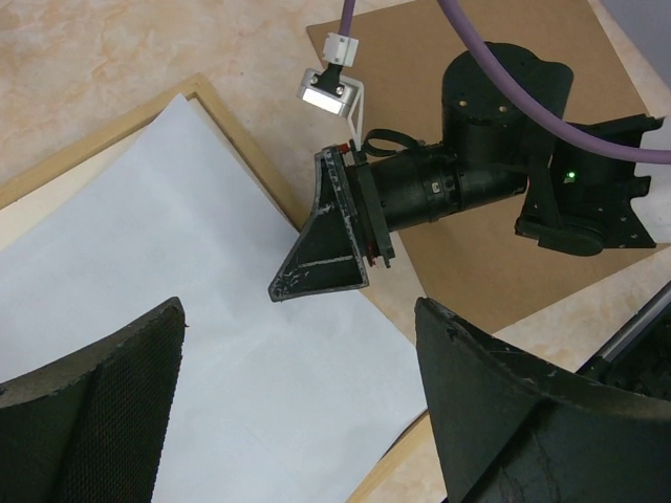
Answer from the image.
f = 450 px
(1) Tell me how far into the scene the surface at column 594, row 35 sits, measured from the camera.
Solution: The surface at column 594, row 35 is at a depth of 60.2 centimetres.
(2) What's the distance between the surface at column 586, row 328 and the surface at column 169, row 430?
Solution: A string stretched from the surface at column 586, row 328 to the surface at column 169, row 430 would measure 44.0 centimetres.
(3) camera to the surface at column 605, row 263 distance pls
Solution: The surface at column 605, row 263 appears at a camera distance of 53.3 centimetres.
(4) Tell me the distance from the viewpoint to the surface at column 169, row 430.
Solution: The camera sees the surface at column 169, row 430 at a depth of 38.0 centimetres.
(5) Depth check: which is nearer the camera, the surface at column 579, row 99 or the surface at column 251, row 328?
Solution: Of the surface at column 579, row 99 and the surface at column 251, row 328, the shallower in depth is the surface at column 251, row 328.
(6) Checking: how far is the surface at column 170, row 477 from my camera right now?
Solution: The distance from the camera to the surface at column 170, row 477 is 37.3 centimetres.
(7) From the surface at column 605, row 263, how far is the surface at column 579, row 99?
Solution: In the real scene, the surface at column 605, row 263 and the surface at column 579, row 99 are separated by 20.4 centimetres, point to point.
